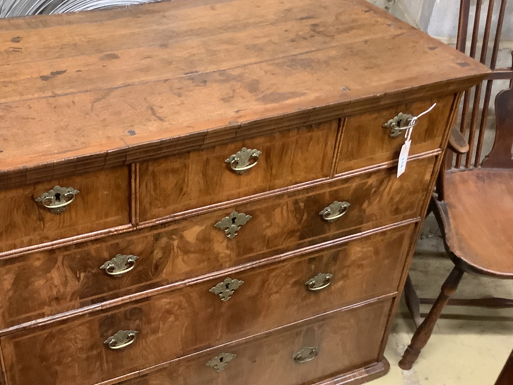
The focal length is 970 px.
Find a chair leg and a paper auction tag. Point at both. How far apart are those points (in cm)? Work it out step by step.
Chair leg: pixel (430, 320), depth ≈ 224.4 cm
Paper auction tag: pixel (407, 142), depth ≈ 181.6 cm
Offset across the image ≈ 40.9 cm
Depth offset = 224.4 - 181.6 = 42.8 cm
Distance = √(offset across the image² + depth offset²) = √(40.9² + 42.8²) = 59.2 cm
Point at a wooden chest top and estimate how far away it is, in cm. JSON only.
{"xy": [158, 79], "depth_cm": 173.8}
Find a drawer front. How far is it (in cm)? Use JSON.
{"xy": [199, 243], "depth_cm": 178.7}
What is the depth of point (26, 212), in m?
1.594
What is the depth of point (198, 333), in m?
1.946
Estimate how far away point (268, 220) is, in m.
1.822
